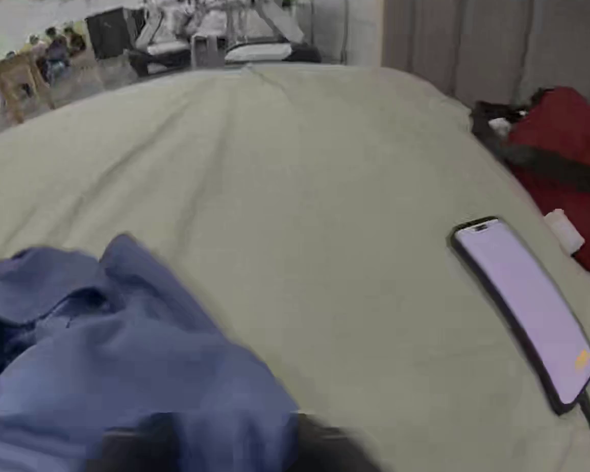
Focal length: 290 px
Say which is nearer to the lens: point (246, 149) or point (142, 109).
The closer one is point (246, 149).
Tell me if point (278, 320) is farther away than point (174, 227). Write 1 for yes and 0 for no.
0
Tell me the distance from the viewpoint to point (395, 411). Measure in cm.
11.5 cm, roughly.
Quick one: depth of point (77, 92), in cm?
295.2 cm from the camera.
